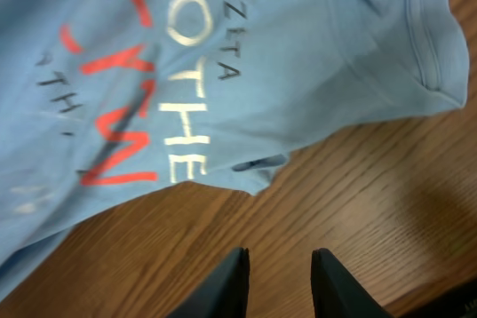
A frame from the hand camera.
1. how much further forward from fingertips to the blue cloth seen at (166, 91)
Roughly 140 mm.
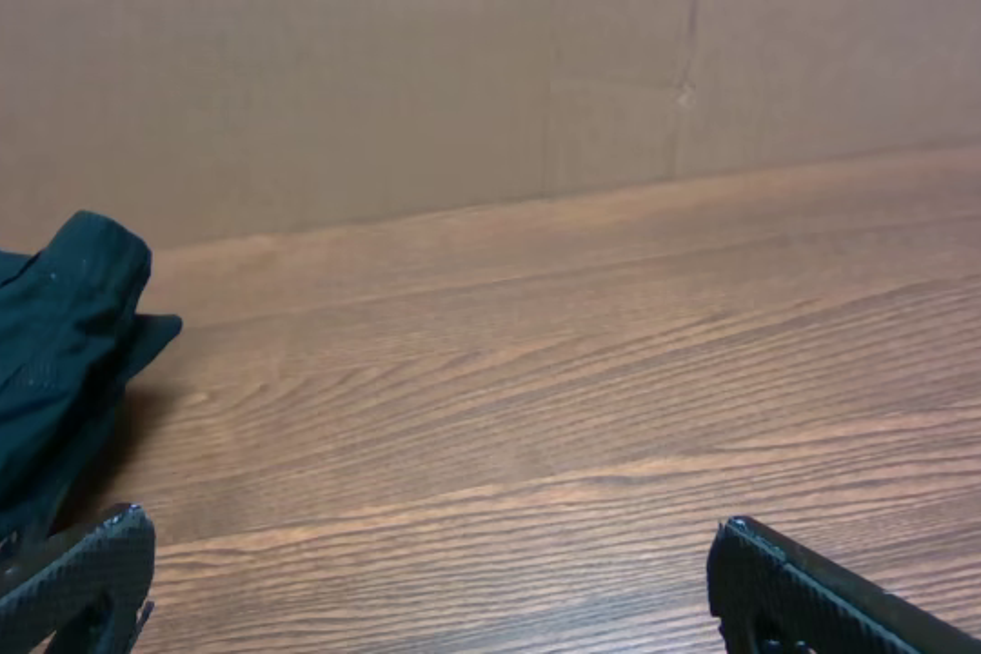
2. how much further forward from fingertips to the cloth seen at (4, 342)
Roughly 158 mm.
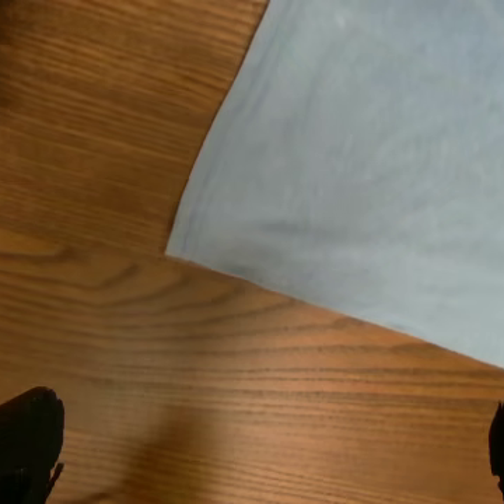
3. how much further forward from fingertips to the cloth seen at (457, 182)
Roughly 178 mm.
